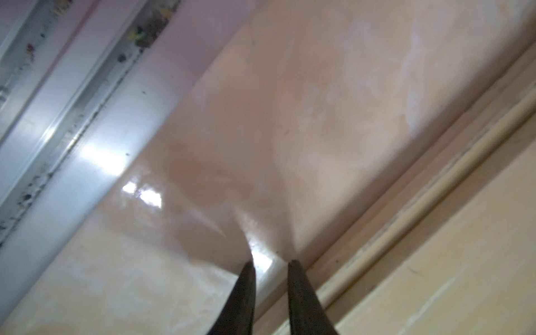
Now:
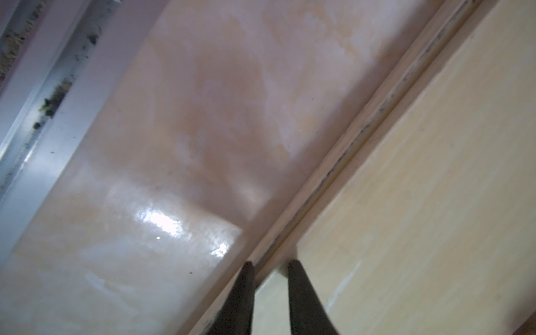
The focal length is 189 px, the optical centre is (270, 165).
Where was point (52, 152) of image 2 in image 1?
[143, 91]
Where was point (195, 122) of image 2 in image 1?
[328, 72]
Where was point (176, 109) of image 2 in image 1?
[313, 52]
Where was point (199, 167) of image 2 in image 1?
[318, 129]
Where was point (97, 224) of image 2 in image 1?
[196, 186]
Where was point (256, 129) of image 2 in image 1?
[386, 93]
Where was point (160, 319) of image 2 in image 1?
hidden
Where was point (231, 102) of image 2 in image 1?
[371, 54]
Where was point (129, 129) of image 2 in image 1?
[257, 70]
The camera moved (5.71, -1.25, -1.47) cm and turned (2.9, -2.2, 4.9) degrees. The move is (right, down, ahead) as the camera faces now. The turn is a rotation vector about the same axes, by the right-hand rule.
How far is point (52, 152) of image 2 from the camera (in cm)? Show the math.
Same point in image 1: (143, 91)
Lens distortion: small
With the camera's turn undone = (143, 91) rotated by (-2.9, 2.2, -4.9) degrees = (150, 114)
Shift in x = 150 - 52 = 98 px
Pixels from centre = 150 - 270 = -120 px
Depth = (focal length * move right - pixels from centre * move ahead) / shift = (189 * 5.71 - (-120) * (-1.47)) / 98 = (1079.19 - 176.4) / 98 = 902.79 / 98 = 9.2 cm
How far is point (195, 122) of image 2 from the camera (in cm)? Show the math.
Same point in image 1: (328, 72)
Lens distortion: small, but non-square pixels can throw off triangulation
Depth ~ 8.7 cm
